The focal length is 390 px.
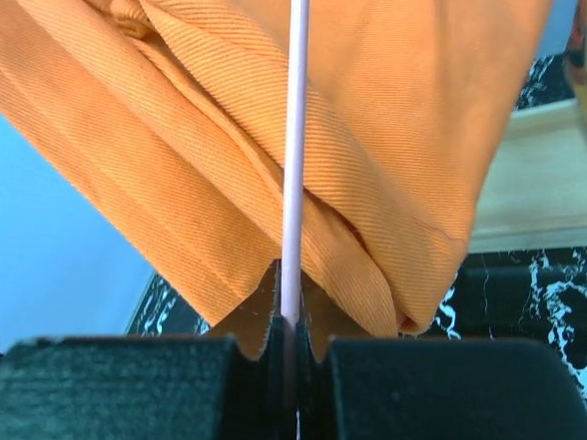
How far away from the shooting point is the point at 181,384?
0.03 meters

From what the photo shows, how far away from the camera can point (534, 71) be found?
29.31 inches

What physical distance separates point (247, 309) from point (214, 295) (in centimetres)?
5.8

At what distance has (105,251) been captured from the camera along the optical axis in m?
0.97

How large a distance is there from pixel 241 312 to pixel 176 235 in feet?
0.22

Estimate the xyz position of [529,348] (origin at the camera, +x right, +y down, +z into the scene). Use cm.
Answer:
(2.0, 1.1, 3.3)

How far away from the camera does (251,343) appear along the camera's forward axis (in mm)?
73

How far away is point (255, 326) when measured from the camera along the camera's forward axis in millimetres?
84

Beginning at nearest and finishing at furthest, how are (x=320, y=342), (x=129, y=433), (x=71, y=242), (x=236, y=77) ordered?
(x=129, y=433)
(x=320, y=342)
(x=236, y=77)
(x=71, y=242)

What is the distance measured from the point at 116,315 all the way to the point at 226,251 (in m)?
0.96

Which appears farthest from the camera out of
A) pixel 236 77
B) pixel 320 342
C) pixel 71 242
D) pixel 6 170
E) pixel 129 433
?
pixel 71 242

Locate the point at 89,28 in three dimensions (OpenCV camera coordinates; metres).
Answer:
(-0.076, -0.072, 0.144)

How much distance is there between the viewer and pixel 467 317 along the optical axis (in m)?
0.55

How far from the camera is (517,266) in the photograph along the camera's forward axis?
1.812 ft

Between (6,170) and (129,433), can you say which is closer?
(129,433)

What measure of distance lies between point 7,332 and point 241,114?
90.0cm

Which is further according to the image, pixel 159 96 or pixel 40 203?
pixel 40 203

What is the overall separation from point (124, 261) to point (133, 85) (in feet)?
3.17

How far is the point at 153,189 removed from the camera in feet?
0.50

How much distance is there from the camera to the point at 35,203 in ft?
2.78

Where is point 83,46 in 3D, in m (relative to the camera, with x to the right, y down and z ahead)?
(-0.078, -0.065, 0.144)

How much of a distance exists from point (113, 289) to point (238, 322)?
1.01 metres

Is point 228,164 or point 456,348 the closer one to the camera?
point 456,348
